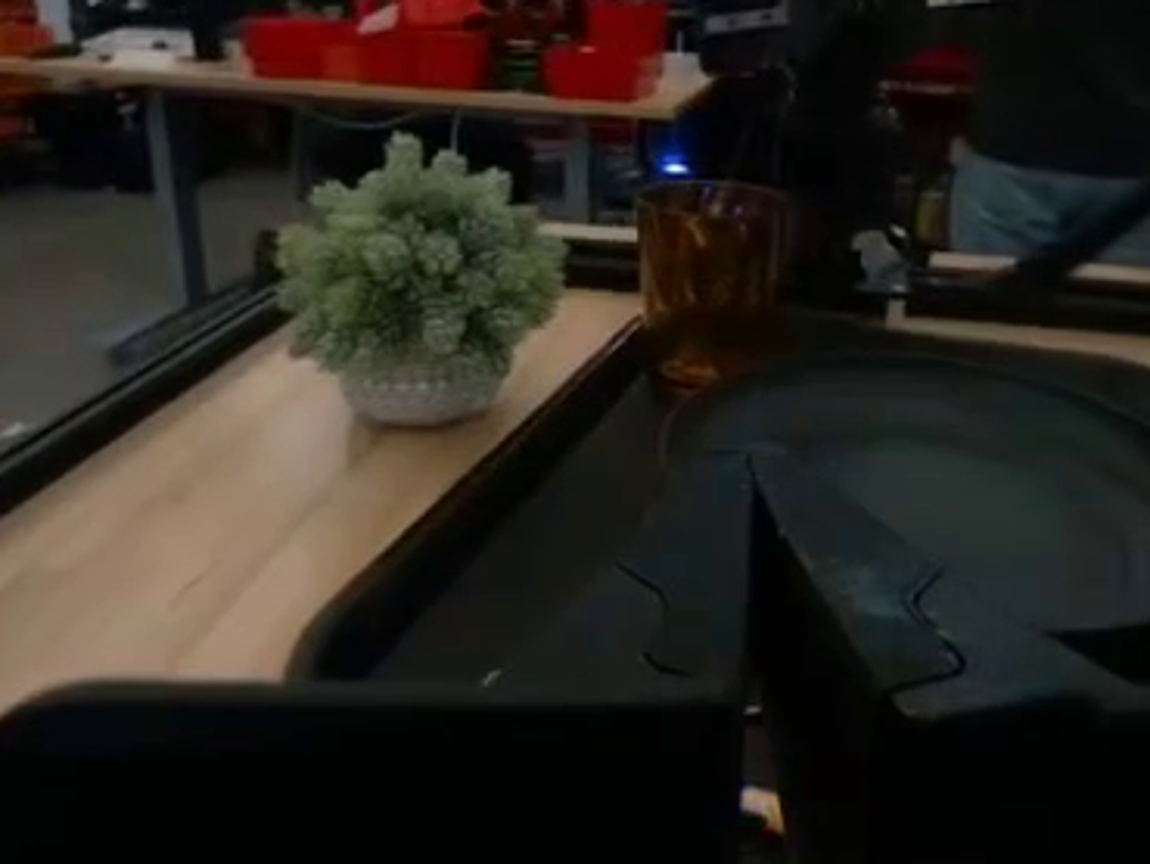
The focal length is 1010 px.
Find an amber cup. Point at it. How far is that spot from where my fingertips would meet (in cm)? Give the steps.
Where the fingertips would meet: pixel (761, 501), depth ≈ 11.0 cm
Amber cup: pixel (707, 222), depth ≈ 56.6 cm
Ahead = object depth − fingertip depth = 56.6 − 11.0 = 45.6 cm
Right of the fingertips ≈ 1.2 cm
Down from the fingertips ≈ -7.7 cm
Total distance = √(ahead² + right² + down²) = √(45.6² + 1.2² + (-7.7)²) = 46.3 cm
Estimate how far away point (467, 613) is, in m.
0.385
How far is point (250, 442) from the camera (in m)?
0.503
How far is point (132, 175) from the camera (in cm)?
403.6
